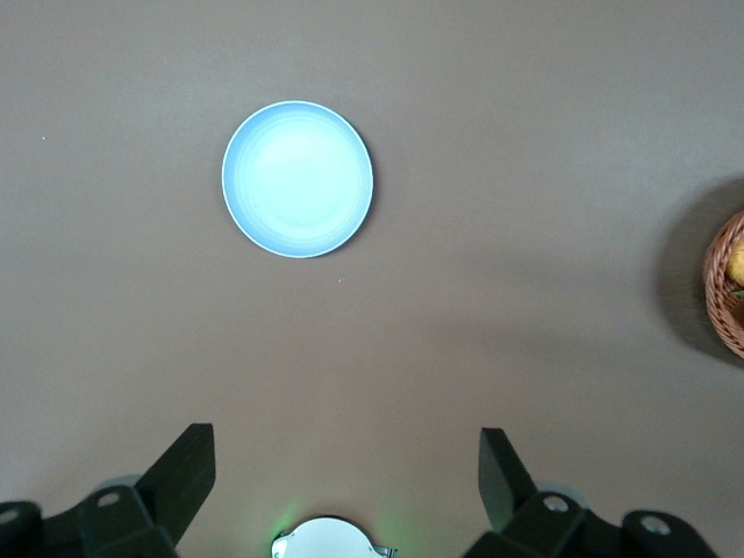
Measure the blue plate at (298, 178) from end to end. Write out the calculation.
True size ≈ 20.2 cm
Endpoints: (298, 101), (298, 258)
Size in pixels = 258 - 101 = 157 px
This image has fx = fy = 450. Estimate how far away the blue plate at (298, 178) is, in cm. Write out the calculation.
Distance = focal length · true size / size in pixels = 450 · 20.2 / 157 = 57.9 cm
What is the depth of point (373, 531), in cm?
72.3
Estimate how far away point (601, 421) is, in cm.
65.1
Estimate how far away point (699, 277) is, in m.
0.597
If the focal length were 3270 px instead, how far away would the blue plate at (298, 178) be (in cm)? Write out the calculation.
Distance = focal length · true size / size in pixels = 3270 · 20.2 / 157 = 420.7 cm
